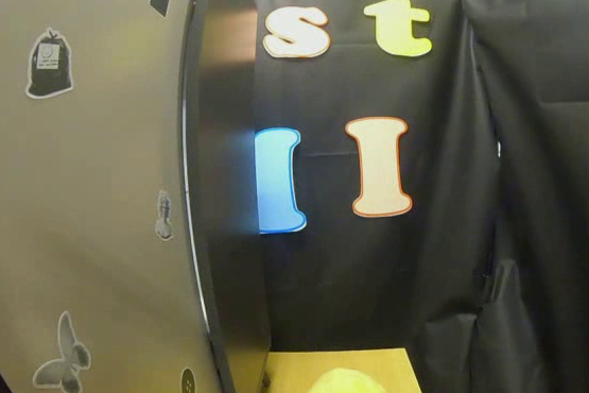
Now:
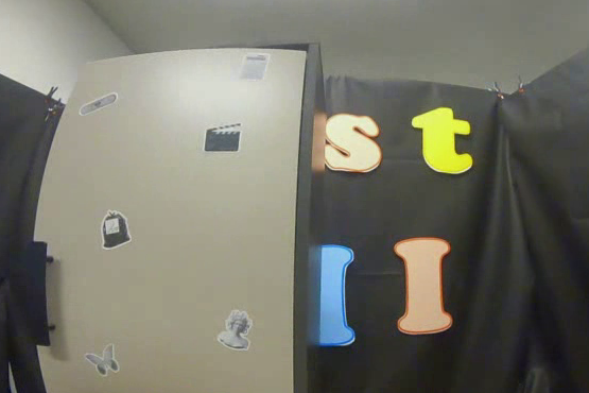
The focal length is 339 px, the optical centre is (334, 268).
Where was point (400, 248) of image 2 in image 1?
[352, 127]
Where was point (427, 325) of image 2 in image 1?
[384, 207]
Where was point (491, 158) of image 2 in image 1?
[454, 45]
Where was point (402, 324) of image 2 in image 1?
[357, 206]
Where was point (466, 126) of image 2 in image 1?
[425, 14]
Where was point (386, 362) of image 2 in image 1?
[341, 248]
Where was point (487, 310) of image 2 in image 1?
[450, 193]
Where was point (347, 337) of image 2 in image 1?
[297, 222]
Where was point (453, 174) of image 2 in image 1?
[410, 57]
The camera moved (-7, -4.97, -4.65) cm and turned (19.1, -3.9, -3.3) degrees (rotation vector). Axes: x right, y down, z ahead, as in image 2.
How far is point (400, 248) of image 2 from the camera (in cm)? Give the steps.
Match in image 1: (352, 127)
Lens distortion: too large to triangulate
Depth by eye: about 97.6 cm
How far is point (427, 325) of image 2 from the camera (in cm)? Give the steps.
Match in image 1: (384, 207)
Lens distortion: too large to triangulate
Depth by eye: about 94.2 cm
